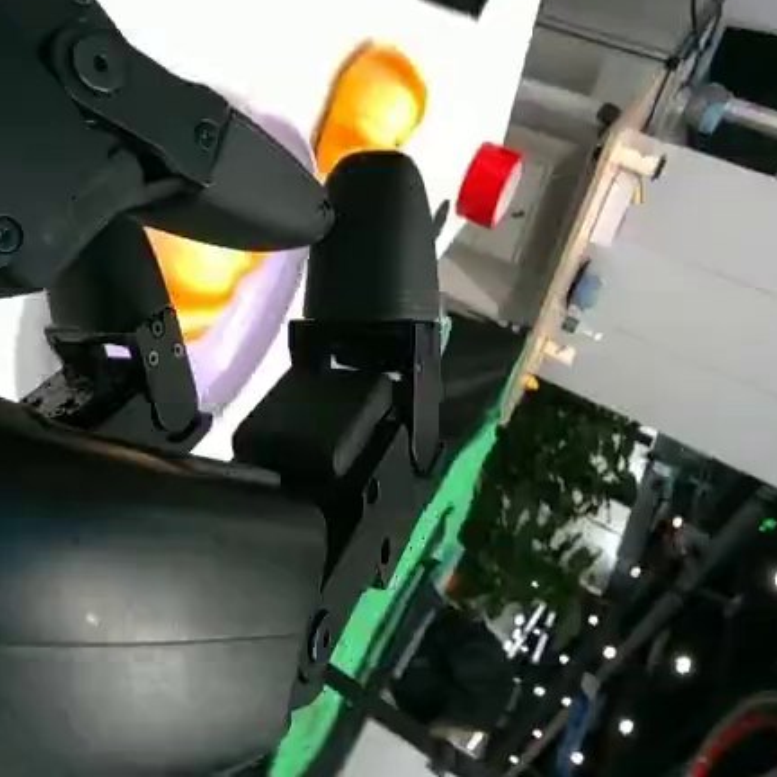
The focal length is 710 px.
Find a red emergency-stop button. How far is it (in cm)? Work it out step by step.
Location: (490, 186)
Edge pixels: (470, 222), (505, 147)
Apparent size = √((505 - 470)² + (222 - 147)²) = 83 px
Physical size ≈ 9.4 cm
Depth = focal length · physical size / apparent size = 710 · 9.4 / 83 = 80.4 cm
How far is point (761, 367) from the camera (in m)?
2.379
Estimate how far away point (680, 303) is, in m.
2.380
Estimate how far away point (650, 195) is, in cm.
224.8
